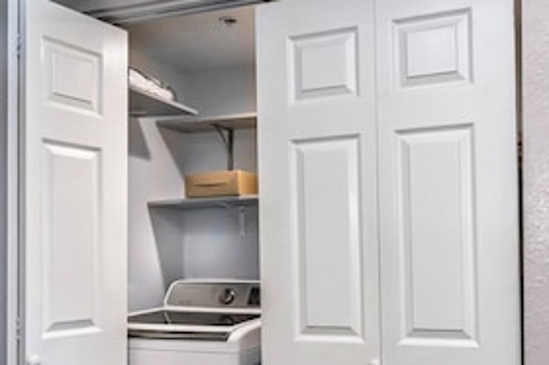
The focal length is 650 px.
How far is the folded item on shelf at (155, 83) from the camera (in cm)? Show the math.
Edge pixels: (128, 74), (175, 98)
True span: about 21.4 cm
Span in the image = sqrt((175 - 128)^2 + (98 - 74)^2) = 53 px
Distance = focal length * true span / span in the image = 650 * 21.4 / 53 = 262.5 cm
